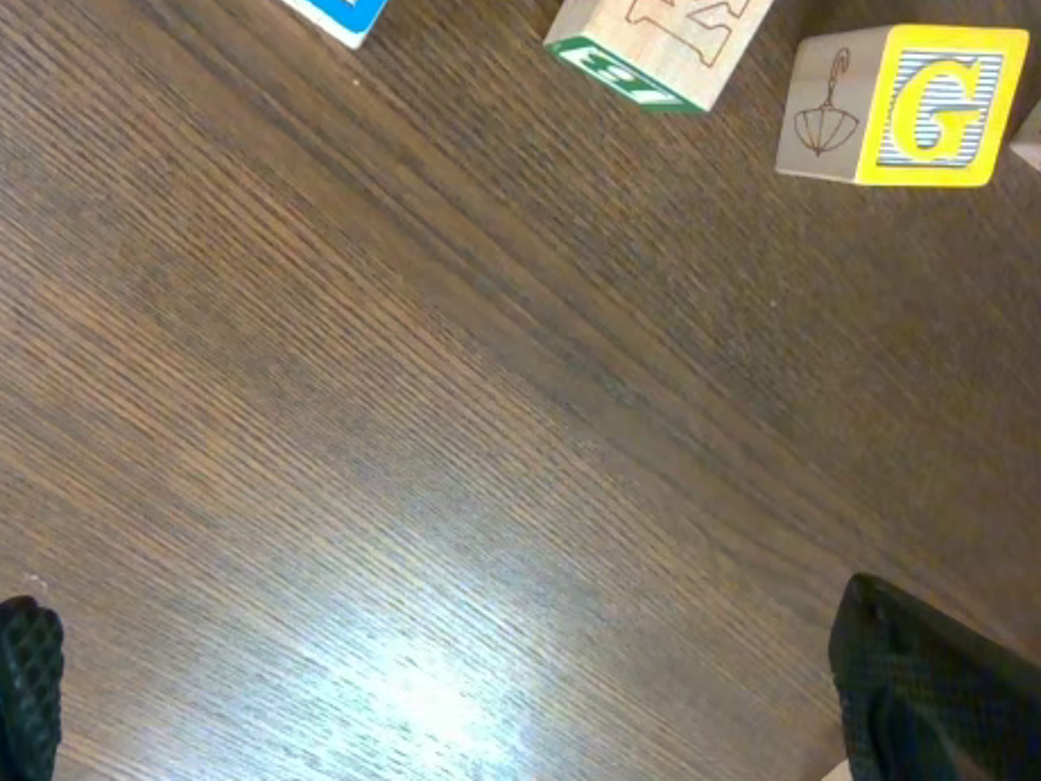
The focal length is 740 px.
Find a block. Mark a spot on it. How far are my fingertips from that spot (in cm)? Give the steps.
Where the fingertips would meet: at (417, 635), depth ≈ 9.5 cm
Block: at (904, 89), depth ≈ 14.5 cm
Forward = object depth - fingertip depth = 14.5 - 9.5 = 5.0 cm
Right of the fingertips ≈ 9.6 cm
Down from the fingertips ≈ -9.1 cm
Total distance = √(forward² + right² + down²) = √(5.0² + 9.6² + (-9.1)²) = 14.1 cm
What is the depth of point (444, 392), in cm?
18.9
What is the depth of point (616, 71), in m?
0.15
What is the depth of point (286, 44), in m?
0.16
